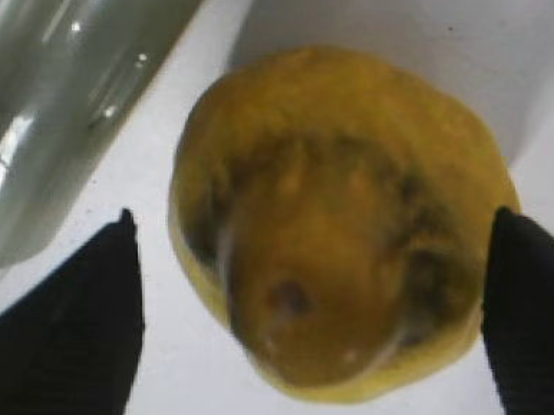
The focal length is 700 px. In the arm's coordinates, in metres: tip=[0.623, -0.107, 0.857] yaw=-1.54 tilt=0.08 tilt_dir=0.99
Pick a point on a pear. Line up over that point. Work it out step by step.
Pear: pixel (339, 221)
Spot straight below the gripper: (313, 255)
Gap right in the image ≈ 0.004 m
Gap up in the image ≈ 0.011 m
Image right, in the arm's axes = (cos(yaw), sin(yaw)) = (cos(-1.54), sin(-1.54)) = (0.031, -1.000)
Image up, in the arm's axes = (-sin(yaw), cos(yaw)) = (1.000, 0.031)
Move = gap right × image right + gap up × image up = 0.004 × (0.031, -1.000) + 0.011 × (1.000, 0.031) = (0.011, -0.004) m
Goal = tip + move = (0.623, -0.107) + (0.011, -0.004) = (0.634, -0.111) m
Distance to move = √(0.011² + (-0.004)²) = 0.012 m
Lined up already (within 0.02 m)? 0.012 < 0.02, so yes
